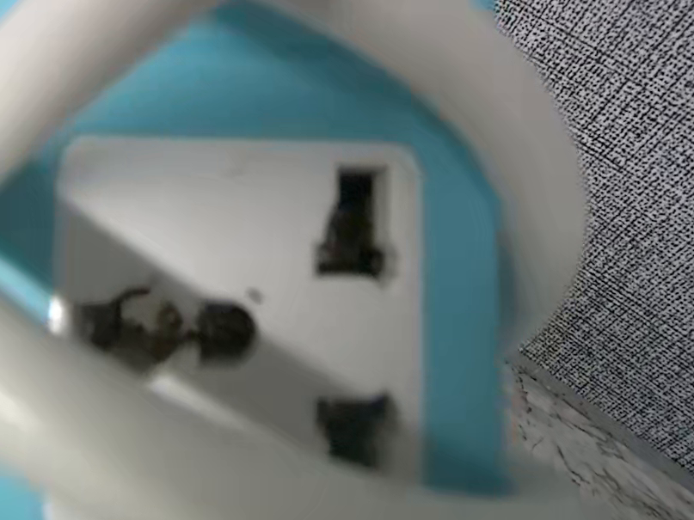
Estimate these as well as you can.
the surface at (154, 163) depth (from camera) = 5.4 centimetres
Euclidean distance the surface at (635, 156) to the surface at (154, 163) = 44.3 centimetres
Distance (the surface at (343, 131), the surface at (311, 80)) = 0.6 centimetres
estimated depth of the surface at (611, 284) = 50.1 centimetres
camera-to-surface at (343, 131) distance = 5.8 centimetres
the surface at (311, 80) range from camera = 5.8 centimetres
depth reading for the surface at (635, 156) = 43.9 centimetres
